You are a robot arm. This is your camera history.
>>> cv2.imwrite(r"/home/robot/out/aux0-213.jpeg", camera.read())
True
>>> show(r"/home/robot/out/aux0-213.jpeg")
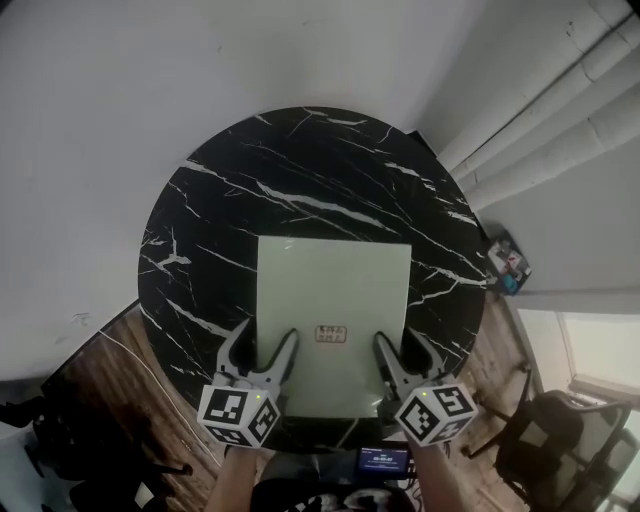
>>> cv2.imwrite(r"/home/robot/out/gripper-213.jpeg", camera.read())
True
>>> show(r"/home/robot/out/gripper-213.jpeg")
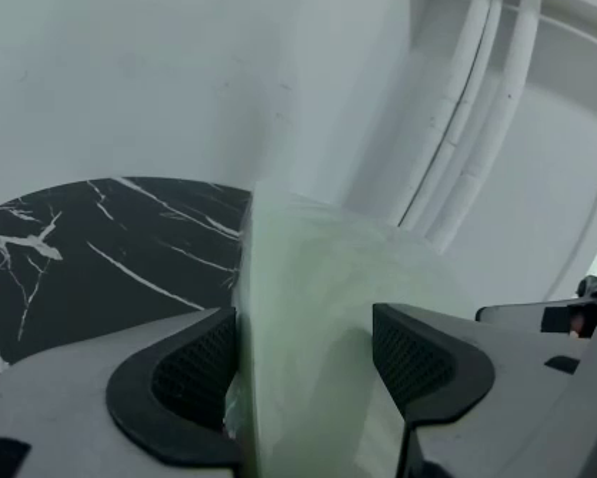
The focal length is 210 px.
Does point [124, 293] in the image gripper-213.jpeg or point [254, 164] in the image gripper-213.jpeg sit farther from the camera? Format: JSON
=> {"estimate": "point [254, 164] in the image gripper-213.jpeg"}
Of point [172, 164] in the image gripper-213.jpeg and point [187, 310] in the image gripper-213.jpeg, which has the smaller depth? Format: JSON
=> {"estimate": "point [187, 310] in the image gripper-213.jpeg"}
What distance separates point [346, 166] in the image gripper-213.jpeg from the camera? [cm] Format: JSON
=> {"estimate_cm": 86.3}
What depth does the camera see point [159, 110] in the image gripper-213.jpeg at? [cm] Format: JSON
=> {"estimate_cm": 30.3}
